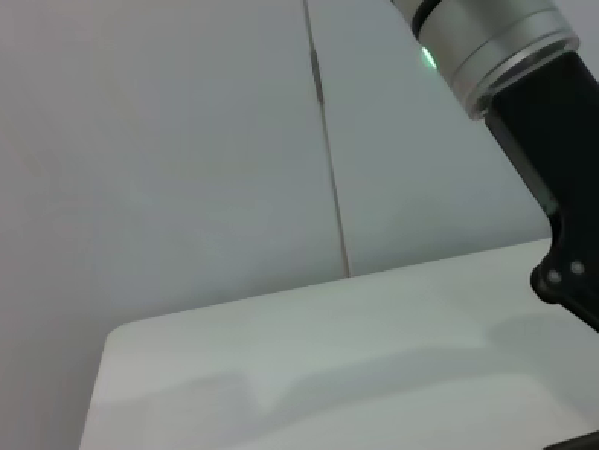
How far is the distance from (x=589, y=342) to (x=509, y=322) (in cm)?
7.1

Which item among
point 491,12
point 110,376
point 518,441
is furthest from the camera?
point 110,376

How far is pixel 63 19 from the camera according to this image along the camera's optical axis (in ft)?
2.498

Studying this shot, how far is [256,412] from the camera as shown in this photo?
0.605 m

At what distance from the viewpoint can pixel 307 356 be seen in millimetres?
685

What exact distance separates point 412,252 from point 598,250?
0.478 meters

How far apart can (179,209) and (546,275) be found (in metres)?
0.472

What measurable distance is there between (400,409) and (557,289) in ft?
0.675

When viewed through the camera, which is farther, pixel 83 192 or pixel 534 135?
pixel 83 192

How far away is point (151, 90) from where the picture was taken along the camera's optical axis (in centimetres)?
78.8

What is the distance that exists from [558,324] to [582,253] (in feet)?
0.954

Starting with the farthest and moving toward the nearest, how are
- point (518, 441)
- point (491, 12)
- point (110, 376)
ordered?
point (110, 376), point (518, 441), point (491, 12)

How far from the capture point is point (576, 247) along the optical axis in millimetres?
399

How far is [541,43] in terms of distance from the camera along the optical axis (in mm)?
397

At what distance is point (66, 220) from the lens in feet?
2.648

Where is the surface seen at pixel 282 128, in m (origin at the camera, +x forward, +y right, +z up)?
(0.817, -0.015, 0.084)

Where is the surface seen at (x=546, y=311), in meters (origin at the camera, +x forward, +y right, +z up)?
(0.702, 0.191, -0.067)

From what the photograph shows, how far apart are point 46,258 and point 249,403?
0.919ft

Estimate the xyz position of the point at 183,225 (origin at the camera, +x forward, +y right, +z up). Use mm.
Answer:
(825, -102, 0)

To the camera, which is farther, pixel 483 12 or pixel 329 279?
pixel 329 279

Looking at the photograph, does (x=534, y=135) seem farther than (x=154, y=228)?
No

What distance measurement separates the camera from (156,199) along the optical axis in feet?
2.673

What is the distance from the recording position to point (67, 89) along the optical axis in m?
0.777
